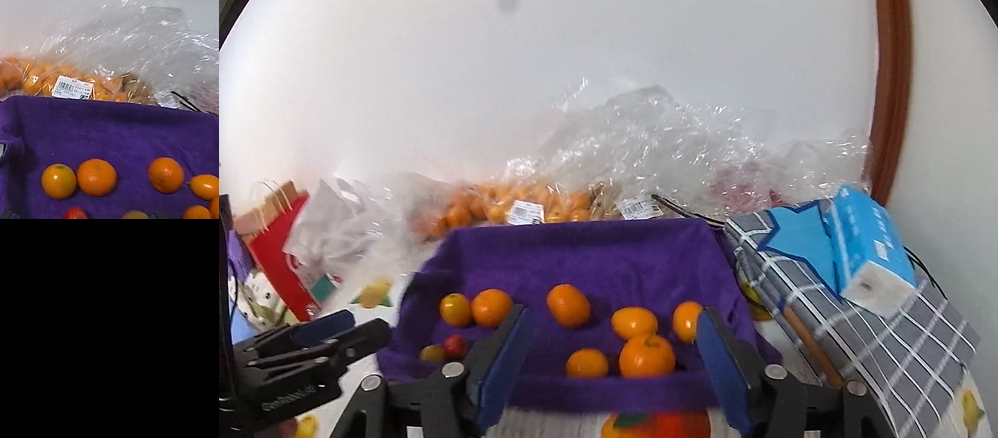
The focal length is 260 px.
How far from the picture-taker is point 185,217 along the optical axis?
24.3cm

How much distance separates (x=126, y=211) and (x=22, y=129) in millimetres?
158

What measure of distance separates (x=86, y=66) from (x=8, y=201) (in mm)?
283

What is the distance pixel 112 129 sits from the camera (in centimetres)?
36.2

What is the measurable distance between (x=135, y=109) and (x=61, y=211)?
193mm

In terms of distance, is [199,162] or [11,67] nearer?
[199,162]

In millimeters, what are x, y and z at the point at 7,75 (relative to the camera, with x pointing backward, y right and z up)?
(-384, -161, 59)

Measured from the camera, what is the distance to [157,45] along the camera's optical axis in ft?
1.52

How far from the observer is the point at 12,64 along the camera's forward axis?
1.321 feet

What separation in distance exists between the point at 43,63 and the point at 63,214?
10.41 inches

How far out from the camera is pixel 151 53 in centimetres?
45.9

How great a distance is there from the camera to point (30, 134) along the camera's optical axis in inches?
11.87

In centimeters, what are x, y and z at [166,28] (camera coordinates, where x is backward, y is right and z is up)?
(-46.5, 11.1, 15.8)

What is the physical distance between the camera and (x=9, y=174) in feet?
0.70

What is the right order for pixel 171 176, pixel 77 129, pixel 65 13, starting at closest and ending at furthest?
pixel 171 176
pixel 77 129
pixel 65 13

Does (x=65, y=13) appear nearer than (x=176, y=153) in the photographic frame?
No

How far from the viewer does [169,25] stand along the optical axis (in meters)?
0.47

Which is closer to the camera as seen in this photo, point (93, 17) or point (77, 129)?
point (77, 129)

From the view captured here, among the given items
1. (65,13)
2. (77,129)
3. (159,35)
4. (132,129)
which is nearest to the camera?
(77,129)

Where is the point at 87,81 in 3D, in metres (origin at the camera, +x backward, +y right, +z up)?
(-0.399, -0.035, 0.044)

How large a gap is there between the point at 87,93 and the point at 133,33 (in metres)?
0.15

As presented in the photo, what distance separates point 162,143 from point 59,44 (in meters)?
0.24

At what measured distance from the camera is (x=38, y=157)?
28.1 centimetres
